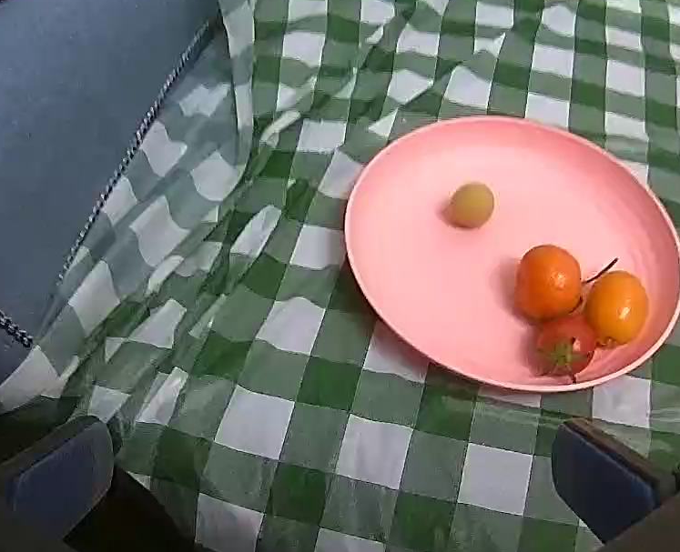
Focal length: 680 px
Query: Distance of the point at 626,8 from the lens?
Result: 0.549m
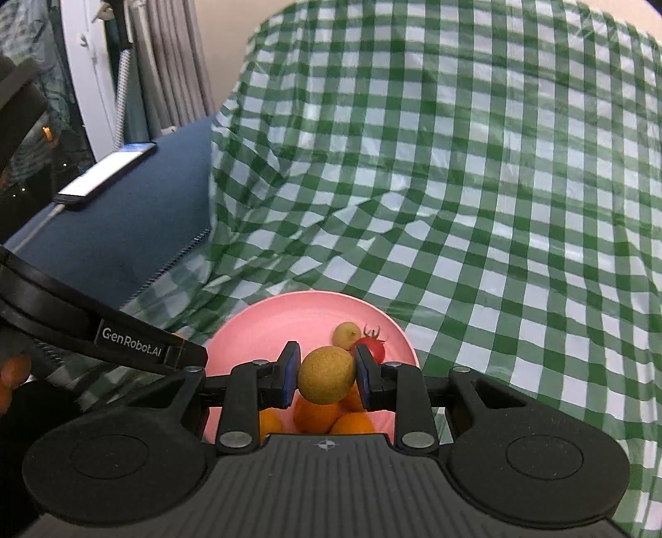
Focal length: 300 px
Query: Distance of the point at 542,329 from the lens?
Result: 0.284m
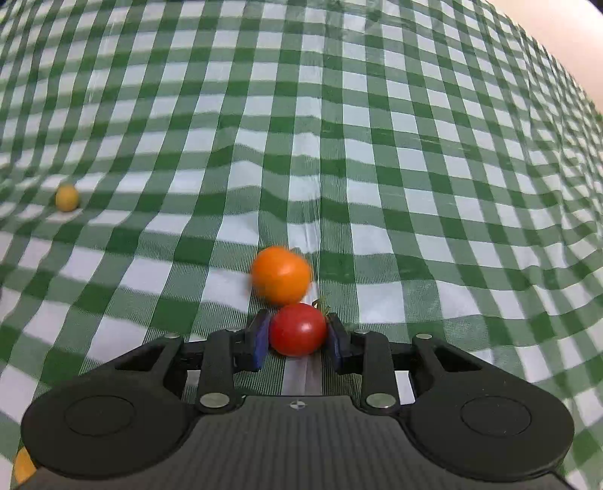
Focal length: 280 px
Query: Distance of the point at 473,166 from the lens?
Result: 0.279m
